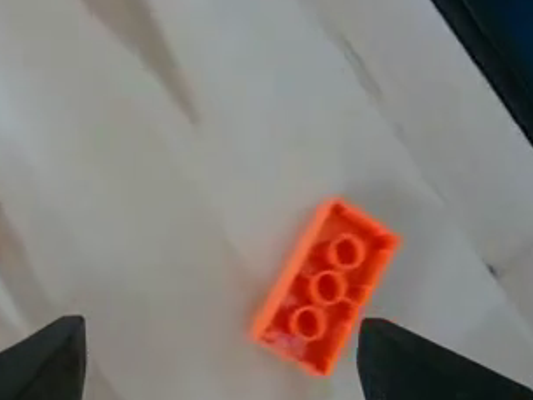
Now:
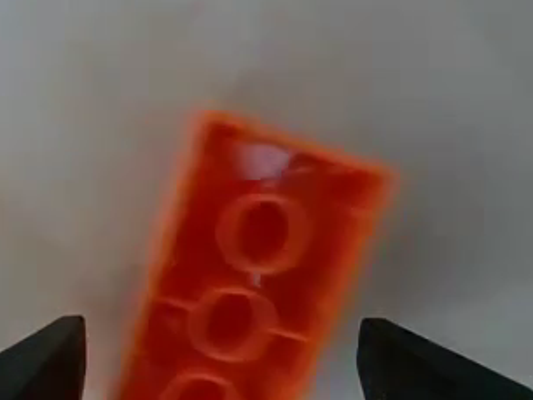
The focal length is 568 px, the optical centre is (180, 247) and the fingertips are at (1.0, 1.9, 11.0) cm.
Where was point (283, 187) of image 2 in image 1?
[360, 230]
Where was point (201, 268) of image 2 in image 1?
[319, 263]
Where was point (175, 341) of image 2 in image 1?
[302, 292]
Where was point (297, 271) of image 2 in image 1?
[358, 269]
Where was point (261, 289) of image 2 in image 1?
[343, 274]
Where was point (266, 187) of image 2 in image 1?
[353, 228]
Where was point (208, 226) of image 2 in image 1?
[324, 247]
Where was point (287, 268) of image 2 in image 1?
[355, 267]
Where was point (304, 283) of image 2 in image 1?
[361, 275]
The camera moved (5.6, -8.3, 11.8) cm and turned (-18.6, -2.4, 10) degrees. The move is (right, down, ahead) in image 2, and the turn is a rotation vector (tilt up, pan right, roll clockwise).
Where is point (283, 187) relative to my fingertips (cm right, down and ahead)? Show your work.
Match in image 1: (360, 230)
Lens distortion: small
Without the rotation = (360, 230) rotated by (18.6, 2.4, -10) degrees = (378, -2)
Disparity in y = -2 − 187 = -189 px
Pixels from centre = -2 − 247 = -249 px
Depth = (focal length × move down − pixels from centre × move ahead) / disparity = (568 × (-8.3) − (-249) × 11.8) / (-189) = (-4714.4 − (-2938.2)) / (-189) = -1776.2 / (-189) = 9.4 cm
Right of the camera = (x − centre x) × depth / focal length = (283 − 180) × 9.4 / 568 = 1.7 cm
Down from the camera = (y − centre y) × depth / focal length = (187 − 247) × 9.4 / 568 = -1.0 cm
Offset = (right, down, depth) − fingertips = (1.7, -1.0, 9.4) − (1.0, 1.9, 11.0) = (0.7, -2.9, -1.6) cm
Would closing now pinch that exact spot? no
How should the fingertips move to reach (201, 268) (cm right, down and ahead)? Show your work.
Match in image 1: (319, 263)
Lens distortion: small
Without the rotation = (319, 263) rotated by (18.6, 2.4, -10) degrees = (337, 45)
Disparity in y = 45 − 268 = -223 px
Pixels from centre = 45 − 247 = -202 px
Depth = (focal length × move down − pixels from centre × move ahead) / disparity = (568 × (-8.3) − (-202) × 11.8) / (-223) = (-4714.4 − (-2383.6)) / (-223) = -2330.8 / (-223) = 10.5 cm
Right of the camera = (x − centre x) × depth / focal length = (201 − 180) × 10.5 / 568 = 0.4 cm
Down from the camera = (y − centre y) × depth / focal length = (268 − 247) × 10.5 / 568 = 0.4 cm
Offset = (right, down, depth) − fingertips = (0.4, 0.4, 10.5) − (1.0, 1.9, 11.0) = (-0.6, -1.5, -0.5) cm
Would closing now pinch that exact spot? maybe
